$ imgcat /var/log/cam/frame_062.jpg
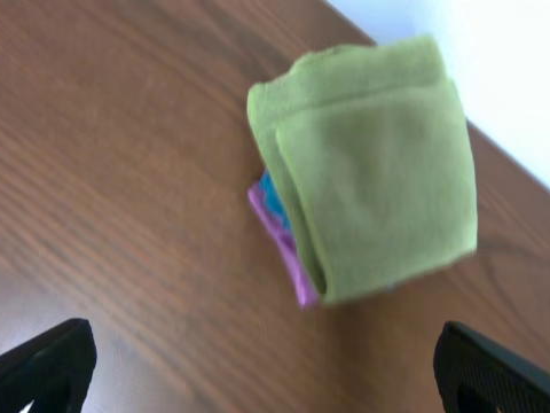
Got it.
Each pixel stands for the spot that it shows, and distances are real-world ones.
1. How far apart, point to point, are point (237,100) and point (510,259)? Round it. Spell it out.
thirty centimetres
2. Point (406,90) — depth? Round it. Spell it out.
twenty-seven centimetres
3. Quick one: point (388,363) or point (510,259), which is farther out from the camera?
point (510,259)
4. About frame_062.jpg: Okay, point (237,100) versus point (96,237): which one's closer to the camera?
point (96,237)
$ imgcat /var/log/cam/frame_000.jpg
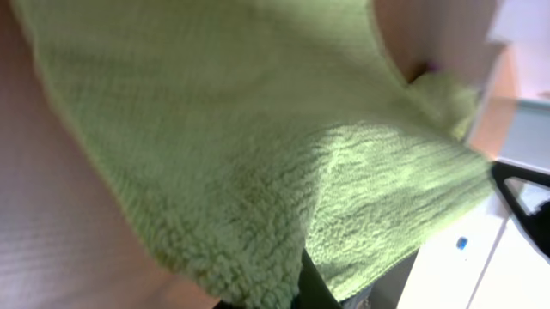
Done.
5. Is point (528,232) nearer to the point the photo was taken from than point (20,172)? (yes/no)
no
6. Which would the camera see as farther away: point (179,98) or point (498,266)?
point (498,266)
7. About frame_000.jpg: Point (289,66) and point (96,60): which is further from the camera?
point (289,66)
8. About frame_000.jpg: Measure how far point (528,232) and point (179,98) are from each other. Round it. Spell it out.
thirty centimetres
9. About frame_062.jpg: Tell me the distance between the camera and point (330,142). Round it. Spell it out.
twenty-five centimetres
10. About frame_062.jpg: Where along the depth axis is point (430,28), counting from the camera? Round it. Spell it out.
thirty-five centimetres
